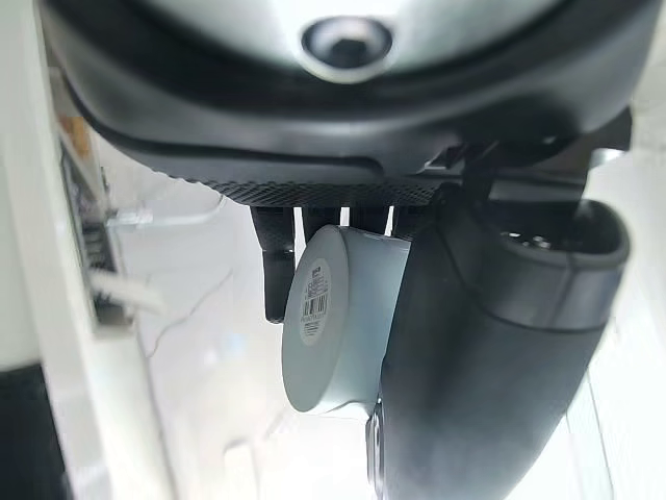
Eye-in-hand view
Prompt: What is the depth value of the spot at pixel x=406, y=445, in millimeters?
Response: 74

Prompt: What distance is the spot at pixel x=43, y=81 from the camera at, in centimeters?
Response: 37.8

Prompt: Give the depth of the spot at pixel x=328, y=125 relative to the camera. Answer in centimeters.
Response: 5.2

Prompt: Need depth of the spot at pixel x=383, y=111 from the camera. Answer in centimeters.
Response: 5.0

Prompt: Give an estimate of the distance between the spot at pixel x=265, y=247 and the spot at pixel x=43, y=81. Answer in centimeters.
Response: 45.2

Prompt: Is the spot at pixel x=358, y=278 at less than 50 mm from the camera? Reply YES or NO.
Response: NO.

